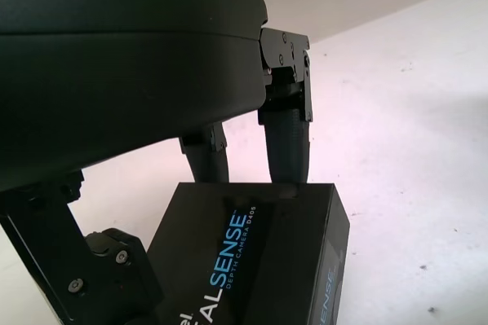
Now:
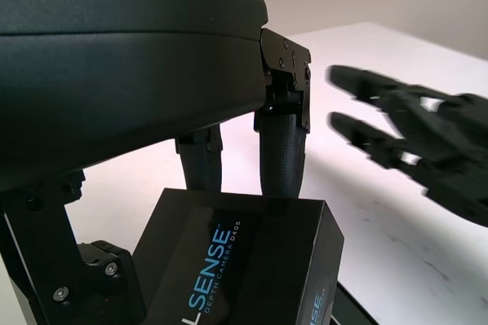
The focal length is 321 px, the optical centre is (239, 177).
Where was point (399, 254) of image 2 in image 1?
out of view
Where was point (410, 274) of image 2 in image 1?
out of view
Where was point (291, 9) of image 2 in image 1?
out of view
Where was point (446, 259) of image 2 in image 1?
out of view
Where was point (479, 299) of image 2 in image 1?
out of view
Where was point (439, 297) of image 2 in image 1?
out of view
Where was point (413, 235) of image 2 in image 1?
out of view
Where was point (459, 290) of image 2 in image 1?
out of view
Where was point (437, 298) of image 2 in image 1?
out of view
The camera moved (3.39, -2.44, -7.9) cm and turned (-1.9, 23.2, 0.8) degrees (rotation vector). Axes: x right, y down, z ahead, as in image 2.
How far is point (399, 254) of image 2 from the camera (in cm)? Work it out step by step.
Match in image 1: out of view, so can't triangulate
Depth by eye ≈ 26.5 cm
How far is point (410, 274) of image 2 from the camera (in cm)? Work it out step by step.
Match in image 1: out of view, so can't triangulate
Depth by eye ≈ 25.1 cm
